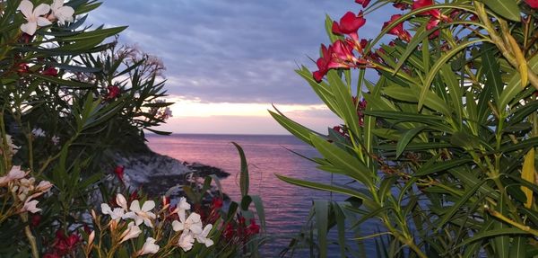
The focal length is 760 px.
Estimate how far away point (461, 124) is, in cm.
87.8
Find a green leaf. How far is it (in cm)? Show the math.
Pixel: (331, 189)
Endpoints: (275, 174), (378, 205)
Size in pixels = sqrt((378 - 275)**2 + (205 - 174)**2) = 108 px
Physical size ~ 13.8 cm
Distance = focal length * physical size / size in pixels = 760 * 13.8 / 108 = 97.1 cm
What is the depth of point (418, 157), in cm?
109.4
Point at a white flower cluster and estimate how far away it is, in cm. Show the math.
Pixel: (148, 218)
Endpoints: (101, 211), (212, 241)
Size in pixels = sqrt((212 - 101)**2 + (241 - 211)**2) = 115 px
Physical size ~ 14.9 cm
Distance = focal length * physical size / size in pixels = 760 * 14.9 / 115 = 98.5 cm
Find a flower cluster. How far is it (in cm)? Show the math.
Pixel: (343, 47)
Endpoints: (318, 82), (361, 12)
Size in pixels = sqrt((361 - 318)**2 + (82 - 12)**2) = 82 px
Physical size ~ 10.1 cm
Distance = focal length * physical size / size in pixels = 760 * 10.1 / 82 = 93.6 cm
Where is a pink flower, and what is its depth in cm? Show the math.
Pixel: (323, 63)
Endpoints: (316, 81), (329, 46)
Size in pixels = sqrt((329 - 316)**2 + (81 - 46)**2) = 37 px
Physical size ~ 4.6 cm
Distance = focal length * physical size / size in pixels = 760 * 4.6 / 37 = 94.5 cm
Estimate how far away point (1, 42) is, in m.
0.98
